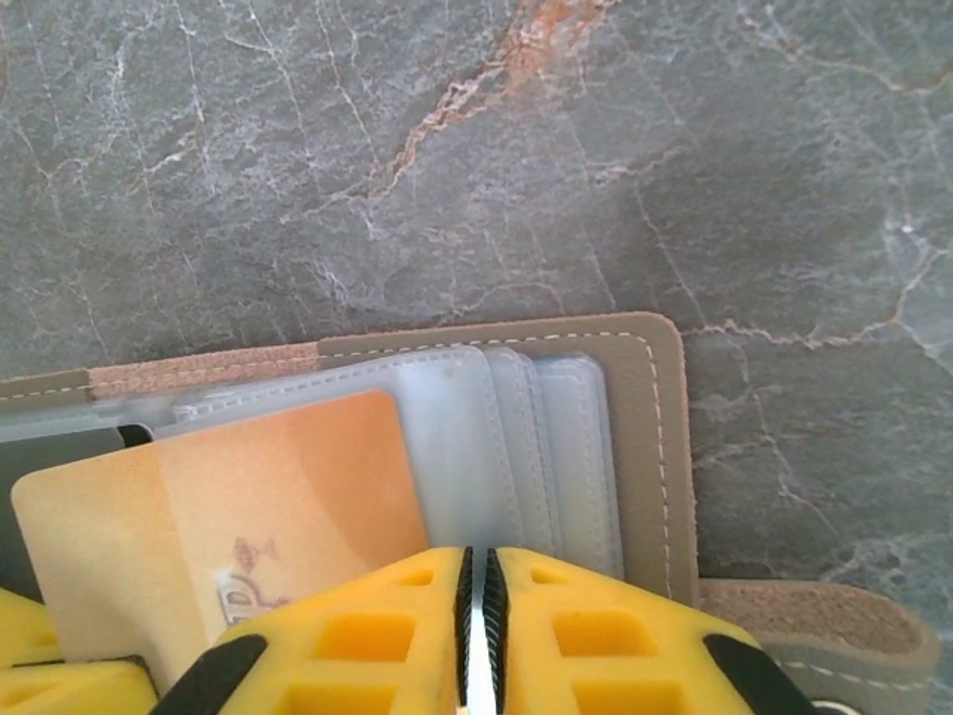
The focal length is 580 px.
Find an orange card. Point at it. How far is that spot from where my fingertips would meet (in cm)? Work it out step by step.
Where the fingertips would meet: pixel (484, 571), depth: about 9.3 cm
Orange card: pixel (164, 542), depth: about 9.6 cm
Forward = object depth - fingertip depth = 9.6 - 9.3 = 0.3 cm
Right of the fingertips: about -5.3 cm
Down from the fingertips: about -0.4 cm
Total distance = sqrt(forward^2 + right^2 + down^2) = sqrt(0.3^2 + (-5.3)^2 + (-0.4)^2) = 5.3 cm
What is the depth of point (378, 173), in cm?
9.2
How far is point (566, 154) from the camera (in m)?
0.082
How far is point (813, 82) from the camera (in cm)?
7.0
